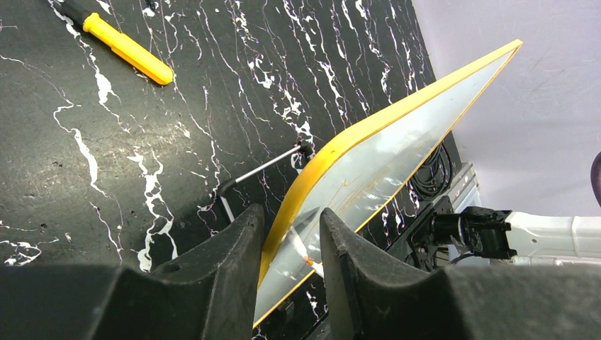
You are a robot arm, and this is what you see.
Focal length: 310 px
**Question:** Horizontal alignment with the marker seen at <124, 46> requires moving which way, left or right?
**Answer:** left

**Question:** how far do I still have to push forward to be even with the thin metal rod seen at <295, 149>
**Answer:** ~21.3 centimeters

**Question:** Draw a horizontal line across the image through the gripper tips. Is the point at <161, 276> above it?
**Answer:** no

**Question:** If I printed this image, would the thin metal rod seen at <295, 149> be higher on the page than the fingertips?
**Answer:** yes

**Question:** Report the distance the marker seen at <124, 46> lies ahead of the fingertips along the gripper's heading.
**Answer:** ~18.7 centimeters

